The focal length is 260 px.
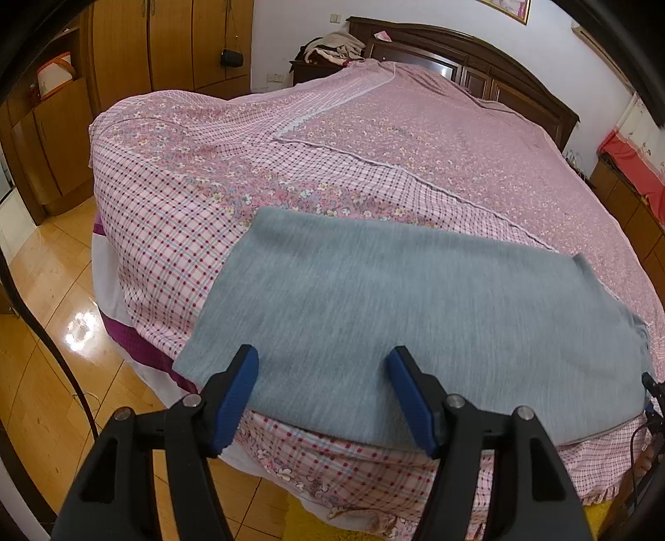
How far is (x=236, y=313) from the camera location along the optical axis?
0.427 ft

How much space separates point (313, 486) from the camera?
109mm

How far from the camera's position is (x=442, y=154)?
0.322 meters

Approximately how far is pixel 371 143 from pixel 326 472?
343 mm

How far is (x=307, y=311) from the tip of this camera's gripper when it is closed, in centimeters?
2.2

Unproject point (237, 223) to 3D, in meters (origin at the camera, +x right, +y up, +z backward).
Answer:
(-0.060, 0.044, -0.172)

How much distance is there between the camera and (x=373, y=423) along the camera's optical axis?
0.320ft

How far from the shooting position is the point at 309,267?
0.499 ft

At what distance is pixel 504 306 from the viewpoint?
143 mm

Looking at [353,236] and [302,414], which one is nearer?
[302,414]

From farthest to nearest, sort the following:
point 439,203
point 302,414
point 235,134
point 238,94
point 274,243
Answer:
point 238,94 > point 235,134 > point 439,203 > point 274,243 > point 302,414

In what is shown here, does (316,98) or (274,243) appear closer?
(274,243)

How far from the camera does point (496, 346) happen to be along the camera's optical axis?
0.125 m

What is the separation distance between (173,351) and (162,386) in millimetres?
131

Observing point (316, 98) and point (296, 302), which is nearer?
point (296, 302)

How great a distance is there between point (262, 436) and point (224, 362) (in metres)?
0.047

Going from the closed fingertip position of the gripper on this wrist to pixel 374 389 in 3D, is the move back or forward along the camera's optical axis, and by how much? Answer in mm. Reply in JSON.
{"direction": "back", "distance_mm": 23}

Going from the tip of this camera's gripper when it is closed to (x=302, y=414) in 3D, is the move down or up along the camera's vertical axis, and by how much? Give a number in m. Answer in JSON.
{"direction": "down", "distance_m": 0.022}

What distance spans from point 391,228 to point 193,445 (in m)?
0.174

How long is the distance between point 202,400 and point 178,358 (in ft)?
0.174

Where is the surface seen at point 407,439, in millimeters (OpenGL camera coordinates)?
(38, -68, -92)

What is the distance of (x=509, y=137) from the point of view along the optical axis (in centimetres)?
64.4

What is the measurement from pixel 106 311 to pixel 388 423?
1.038 feet

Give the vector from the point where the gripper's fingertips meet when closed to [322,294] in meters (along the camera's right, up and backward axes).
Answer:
(0.001, 0.029, -0.009)

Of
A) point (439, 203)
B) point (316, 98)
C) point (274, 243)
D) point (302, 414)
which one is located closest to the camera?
point (302, 414)

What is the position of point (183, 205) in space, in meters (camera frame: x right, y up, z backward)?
(-0.096, 0.055, -0.153)

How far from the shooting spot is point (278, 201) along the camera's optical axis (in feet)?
0.645
